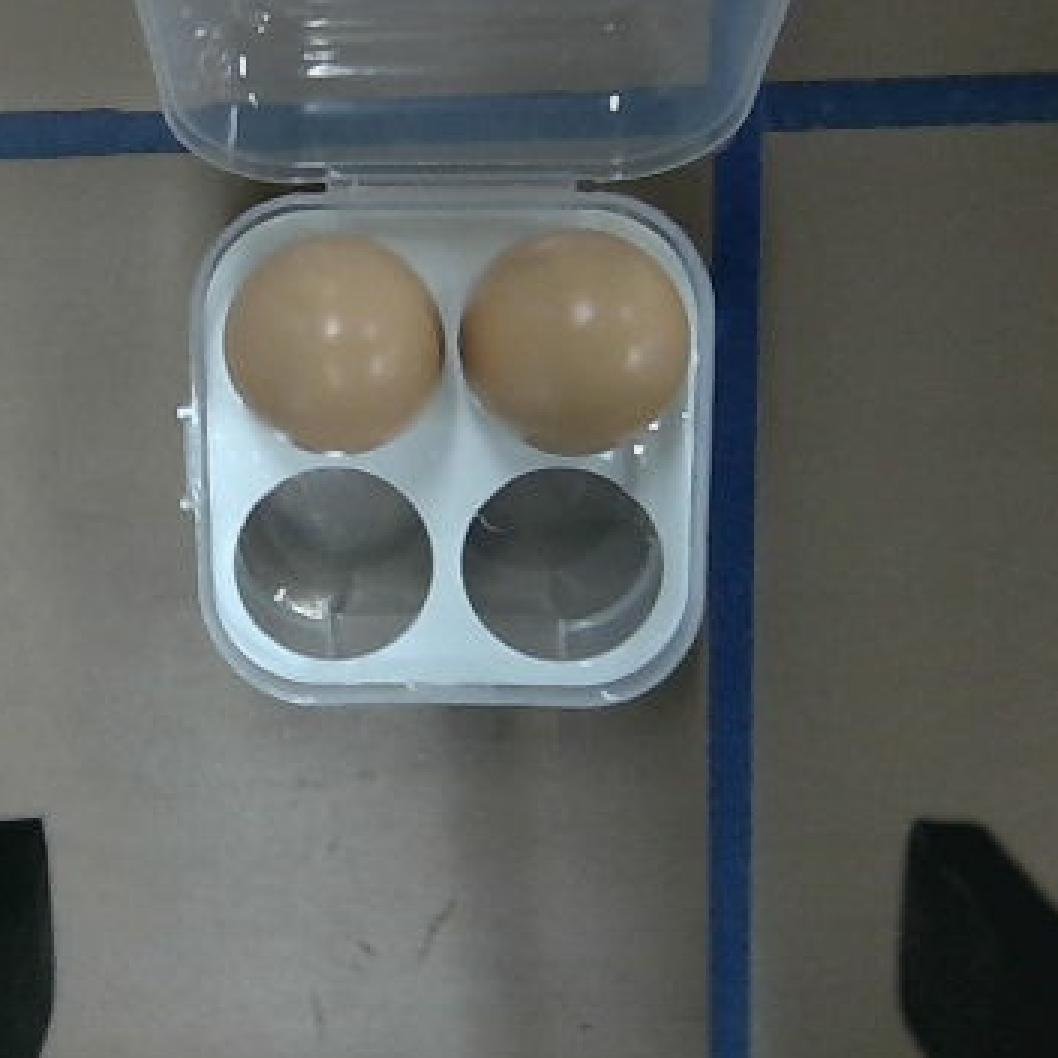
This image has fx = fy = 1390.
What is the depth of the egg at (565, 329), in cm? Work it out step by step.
True size ≈ 4.0 cm
Edge pixels: (496, 260), (653, 418)
Size in pixels = √((653 - 496)² + (418 - 260)²) = 223 px
Distance from the camera = focal length · true size / size in pixels = 1390 · 4.0 / 223 = 24.9 cm
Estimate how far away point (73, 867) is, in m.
0.334
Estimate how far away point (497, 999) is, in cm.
33.5
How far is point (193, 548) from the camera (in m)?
0.317
